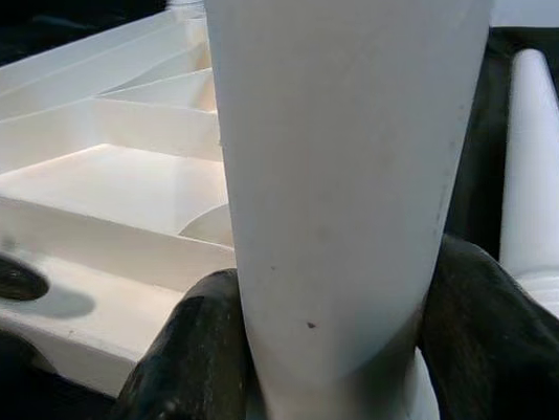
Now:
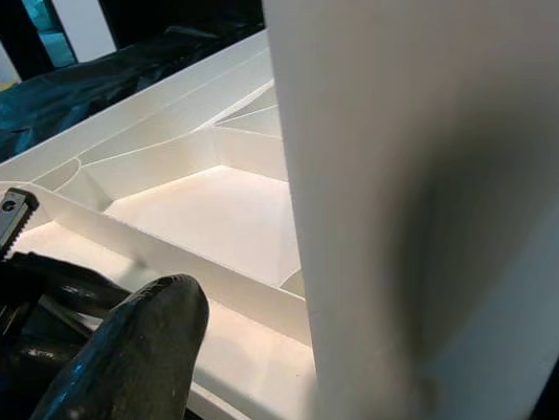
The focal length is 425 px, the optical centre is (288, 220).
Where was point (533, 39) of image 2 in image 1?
out of view
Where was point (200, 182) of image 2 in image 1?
[82, 159]
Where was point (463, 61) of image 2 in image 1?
out of view
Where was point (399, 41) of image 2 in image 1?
out of view
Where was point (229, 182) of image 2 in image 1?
[117, 158]
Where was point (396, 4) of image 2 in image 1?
out of view
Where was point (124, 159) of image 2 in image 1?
out of view
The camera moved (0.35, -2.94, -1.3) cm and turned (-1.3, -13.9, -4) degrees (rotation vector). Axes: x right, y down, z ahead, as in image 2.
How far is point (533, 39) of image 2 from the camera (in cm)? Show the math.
In image 1: out of view, so can't triangulate
Depth by eye ≈ 4.5 cm
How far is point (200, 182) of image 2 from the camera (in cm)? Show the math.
In image 1: (82, 159)
Lens distortion: small
Without the rotation = (82, 159) rotated by (1.3, 13.9, 4) degrees = (202, 145)
Shift in y = 145 - 182 = -37 px
Pixels from centre = 145 - 220 = -75 px
Depth = (focal length · move down - pixels from centre · move ahead) / shift = (425 · (-2.94) - (-75) · (-1.3)) / (-37) = (-1249.5 - 97.5) / (-37) = -1347 / (-37) = 36.4 cm
